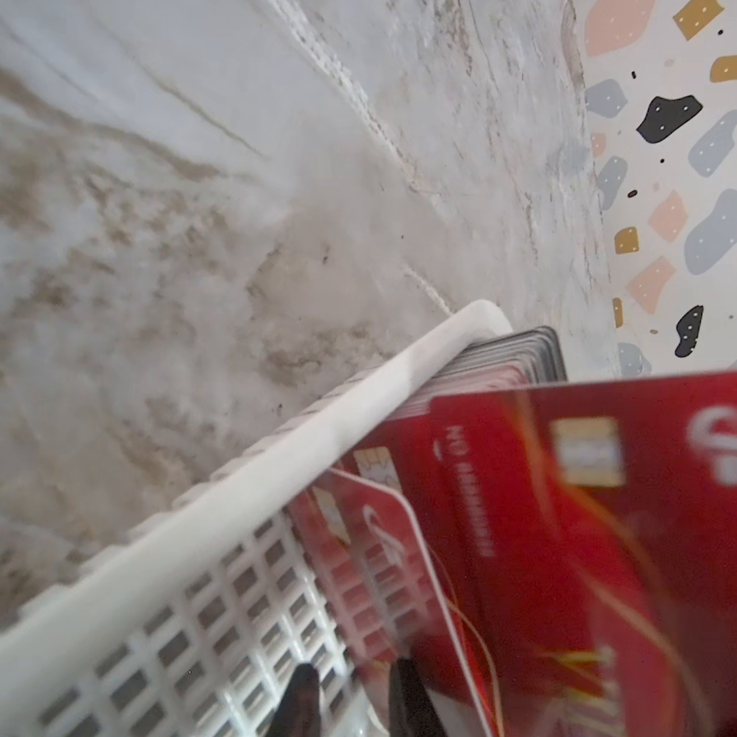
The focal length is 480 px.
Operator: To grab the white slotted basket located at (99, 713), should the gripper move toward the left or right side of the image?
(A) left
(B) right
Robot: A
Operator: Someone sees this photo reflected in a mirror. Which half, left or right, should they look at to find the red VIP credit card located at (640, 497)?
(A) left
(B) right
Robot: A
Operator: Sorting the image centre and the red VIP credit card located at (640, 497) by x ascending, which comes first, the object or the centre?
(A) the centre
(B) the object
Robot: A
